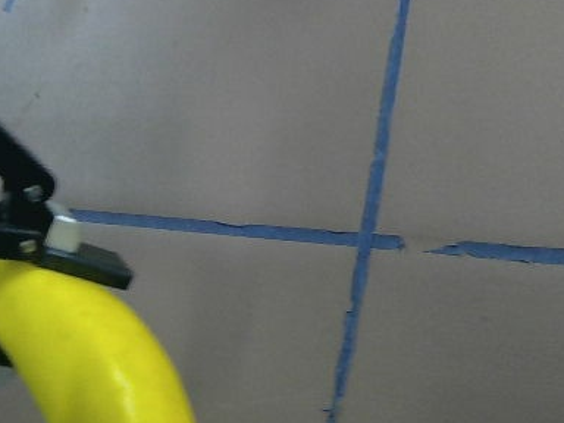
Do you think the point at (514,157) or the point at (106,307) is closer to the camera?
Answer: the point at (106,307)
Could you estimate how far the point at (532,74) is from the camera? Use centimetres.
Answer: 45.3 cm
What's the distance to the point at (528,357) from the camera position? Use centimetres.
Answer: 39.0 cm
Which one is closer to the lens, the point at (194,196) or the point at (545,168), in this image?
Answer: the point at (545,168)
